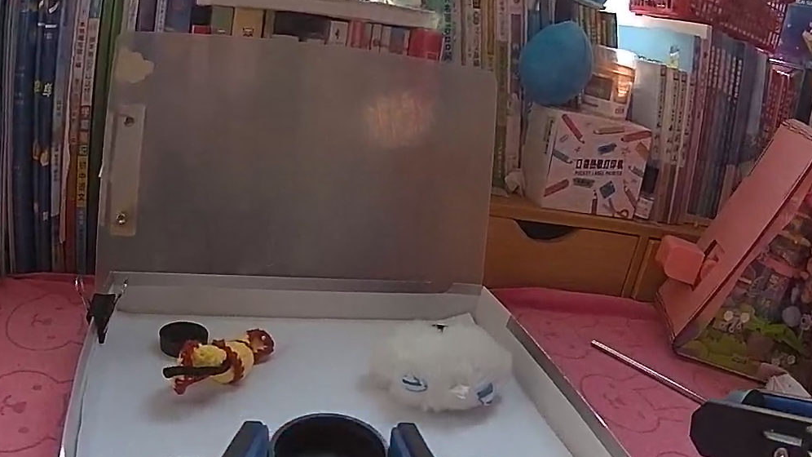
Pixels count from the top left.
What's the span of the white fluffy toy @ (442, 369) along its longest direction? Roughly is fine. Answer: Looks like 9 cm.
I need the actual distance from the open metal tin @ (556, 391) to the black binder clip @ (103, 313), not the on-screen one. Roughly is fine. Answer: Best guess: 30 cm.
